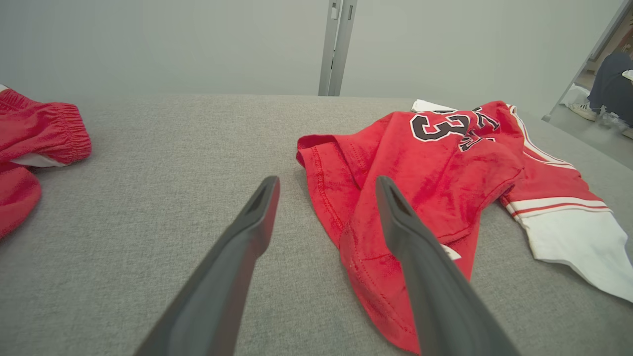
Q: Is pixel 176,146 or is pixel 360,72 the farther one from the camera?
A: Looks like pixel 360,72.
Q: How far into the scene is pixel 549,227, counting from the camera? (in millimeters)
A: Roughly 239 mm from the viewpoint.
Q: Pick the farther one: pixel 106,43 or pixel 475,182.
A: That would be pixel 106,43.
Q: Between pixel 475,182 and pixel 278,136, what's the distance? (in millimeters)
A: About 222 mm apart.
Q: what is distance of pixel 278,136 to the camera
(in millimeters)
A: Roughly 302 mm from the viewpoint.
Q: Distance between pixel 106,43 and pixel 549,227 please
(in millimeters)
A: I get 867 mm.
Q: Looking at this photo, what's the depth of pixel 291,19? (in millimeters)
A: Its depth is about 617 mm.
